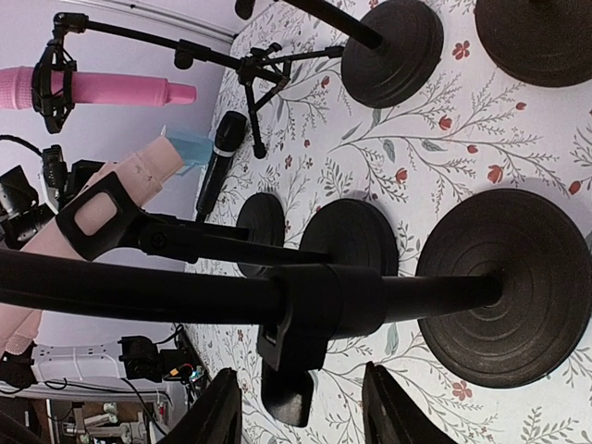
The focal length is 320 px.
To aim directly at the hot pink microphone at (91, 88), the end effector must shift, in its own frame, up.
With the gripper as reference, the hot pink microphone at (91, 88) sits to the left.
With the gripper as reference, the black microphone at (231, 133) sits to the left.
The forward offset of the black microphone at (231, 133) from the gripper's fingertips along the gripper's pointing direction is 44 centimeters.
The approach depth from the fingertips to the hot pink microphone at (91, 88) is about 22 centimeters.
